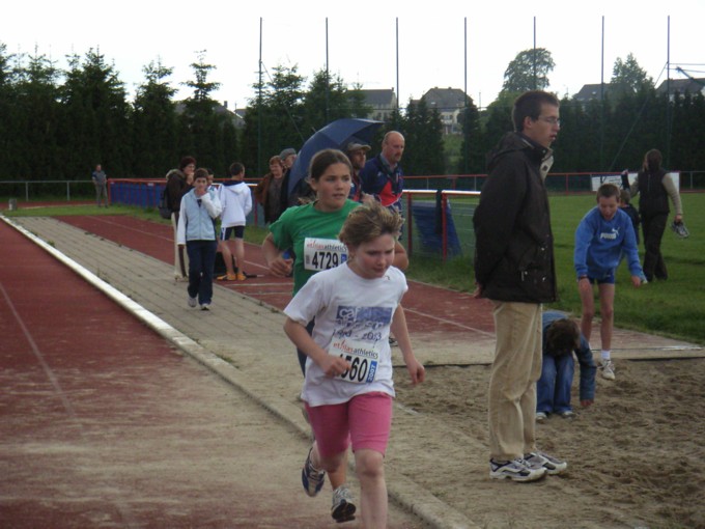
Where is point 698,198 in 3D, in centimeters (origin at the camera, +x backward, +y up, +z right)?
(-4681, 265, 1391)

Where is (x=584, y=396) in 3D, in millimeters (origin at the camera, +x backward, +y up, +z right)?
(-8188, -930, 1630)

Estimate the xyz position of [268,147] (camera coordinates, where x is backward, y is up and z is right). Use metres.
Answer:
(-48.94, 4.91, -3.55)

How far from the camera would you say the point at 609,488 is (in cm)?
598

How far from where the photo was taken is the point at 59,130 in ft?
194

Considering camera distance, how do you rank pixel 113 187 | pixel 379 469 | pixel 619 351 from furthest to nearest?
pixel 113 187 > pixel 619 351 > pixel 379 469

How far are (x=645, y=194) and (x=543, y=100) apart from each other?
11.7 m

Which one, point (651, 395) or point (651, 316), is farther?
point (651, 316)

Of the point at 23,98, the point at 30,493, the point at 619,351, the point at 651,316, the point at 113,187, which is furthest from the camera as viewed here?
the point at 23,98

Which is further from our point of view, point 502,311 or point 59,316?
point 59,316

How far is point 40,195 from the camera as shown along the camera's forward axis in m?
58.5

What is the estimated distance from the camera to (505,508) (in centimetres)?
542

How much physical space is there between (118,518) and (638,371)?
554 cm

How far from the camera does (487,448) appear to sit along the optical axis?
6762mm

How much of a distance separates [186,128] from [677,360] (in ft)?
171

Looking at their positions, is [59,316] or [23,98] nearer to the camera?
[59,316]

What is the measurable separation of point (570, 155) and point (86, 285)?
39.2 meters

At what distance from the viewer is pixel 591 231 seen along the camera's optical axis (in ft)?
30.5

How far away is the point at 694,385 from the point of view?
916cm

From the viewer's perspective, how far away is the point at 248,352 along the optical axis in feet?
34.6

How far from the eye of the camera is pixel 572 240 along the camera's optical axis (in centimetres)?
2661

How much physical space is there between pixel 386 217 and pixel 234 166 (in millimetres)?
12884

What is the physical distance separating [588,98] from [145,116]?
74.1 ft
